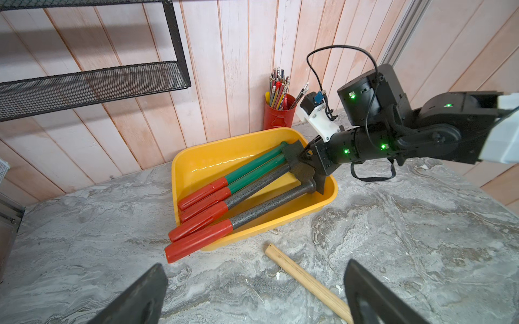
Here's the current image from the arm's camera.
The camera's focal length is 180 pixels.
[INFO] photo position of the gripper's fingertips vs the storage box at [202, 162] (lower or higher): lower
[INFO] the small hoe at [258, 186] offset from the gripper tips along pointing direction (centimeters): 27.9
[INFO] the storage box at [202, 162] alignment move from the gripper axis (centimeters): 14.1 left, 12.6 down
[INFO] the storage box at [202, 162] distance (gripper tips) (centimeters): 42.1
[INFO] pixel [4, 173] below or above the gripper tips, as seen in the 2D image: above
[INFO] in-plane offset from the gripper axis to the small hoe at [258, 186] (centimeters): 0.9 right, 13.5 down
